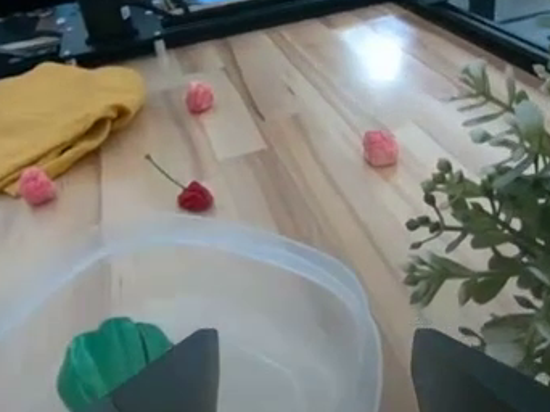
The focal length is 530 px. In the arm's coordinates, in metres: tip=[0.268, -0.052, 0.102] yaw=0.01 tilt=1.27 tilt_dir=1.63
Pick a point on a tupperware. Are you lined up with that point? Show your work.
Tupperware: pixel (312, 350)
Spot straight below the gripper: below the picture
Error right in the picture ≈ -0.010 m
Error up in the picture ≈ 0.101 m
Picture right, in the arm's axes = (cos(yaw), sin(yaw)) = (cos(0.01), sin(0.01)) = (1.000, 0.010)
Picture up, in the arm's axes = (-sin(yaw), cos(yaw)) = (-0.010, 1.000)
Move = error right * picture right + error up * picture up = -0.010 * (1.000, 0.010) + 0.101 * (-0.010, 1.000) = (-0.011, 0.101) m
New position = tip + move = (0.268, -0.052) + (-0.011, 0.101) = (0.257, 0.049) m
Length of the move = sqrt((-0.011)^2 + 0.101^2) = 0.102 m
Lined up (within 0.02 m)? 0.102 >= 0.02, so no
